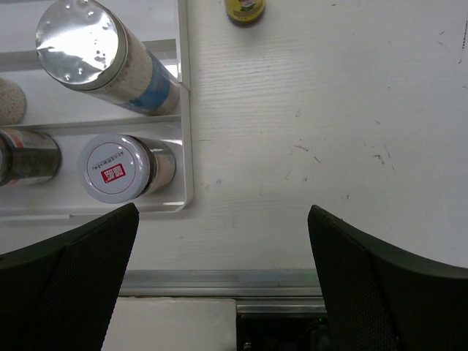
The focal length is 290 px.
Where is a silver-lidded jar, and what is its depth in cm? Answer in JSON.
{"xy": [88, 51], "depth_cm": 18.3}
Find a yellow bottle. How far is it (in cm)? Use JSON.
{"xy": [243, 11], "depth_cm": 29.1}
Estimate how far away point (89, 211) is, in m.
0.35
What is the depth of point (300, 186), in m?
0.33
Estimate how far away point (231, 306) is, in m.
0.34
